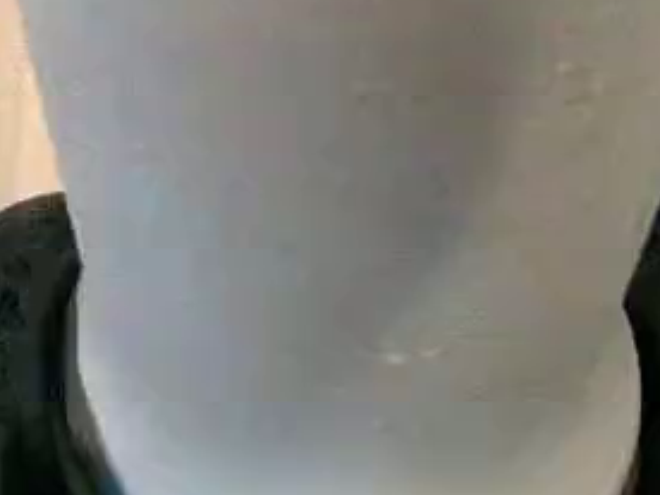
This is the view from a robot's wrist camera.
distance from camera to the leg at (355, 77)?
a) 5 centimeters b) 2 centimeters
a
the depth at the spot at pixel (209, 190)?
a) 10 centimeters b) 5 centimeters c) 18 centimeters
b
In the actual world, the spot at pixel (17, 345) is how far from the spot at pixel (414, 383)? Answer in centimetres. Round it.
3 centimeters
